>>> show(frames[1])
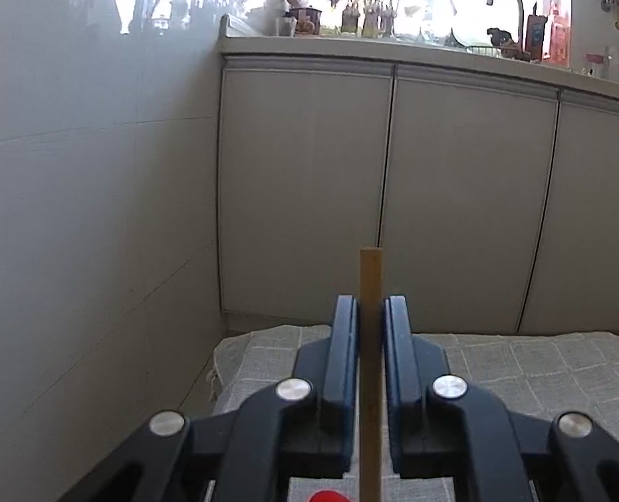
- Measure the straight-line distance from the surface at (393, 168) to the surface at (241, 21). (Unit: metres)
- Around 0.519m
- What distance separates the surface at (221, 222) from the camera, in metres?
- Around 0.959m
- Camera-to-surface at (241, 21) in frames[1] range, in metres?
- Around 0.885m
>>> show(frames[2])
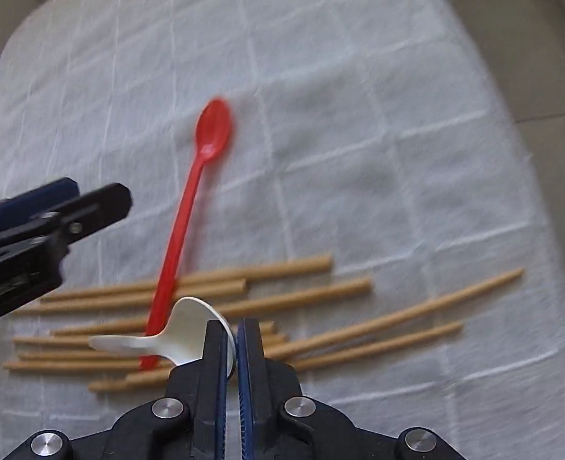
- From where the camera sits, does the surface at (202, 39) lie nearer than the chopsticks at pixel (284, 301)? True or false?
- False
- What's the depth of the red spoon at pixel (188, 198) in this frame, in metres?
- Around 0.233m
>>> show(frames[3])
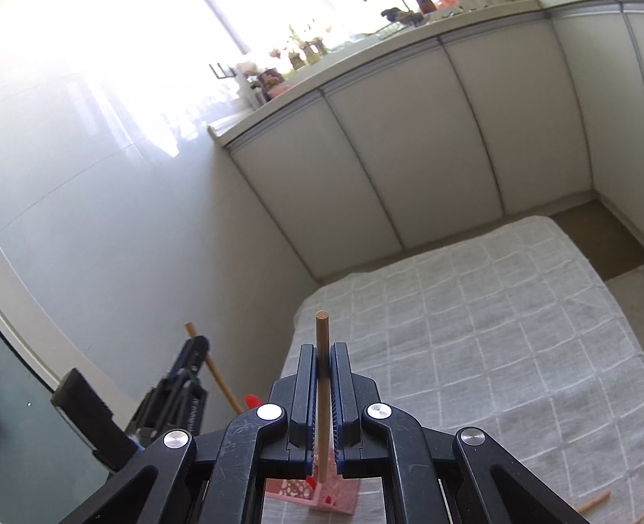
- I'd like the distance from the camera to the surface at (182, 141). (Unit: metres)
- Around 0.778m
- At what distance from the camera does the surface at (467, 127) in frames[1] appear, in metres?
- Around 0.804m
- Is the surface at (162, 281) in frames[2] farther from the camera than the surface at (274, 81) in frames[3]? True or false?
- False
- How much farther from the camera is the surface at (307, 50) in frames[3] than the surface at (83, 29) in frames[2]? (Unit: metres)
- 0.769m
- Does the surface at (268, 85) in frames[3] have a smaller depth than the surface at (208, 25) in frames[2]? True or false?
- False
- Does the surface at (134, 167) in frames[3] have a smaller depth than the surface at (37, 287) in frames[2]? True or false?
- False
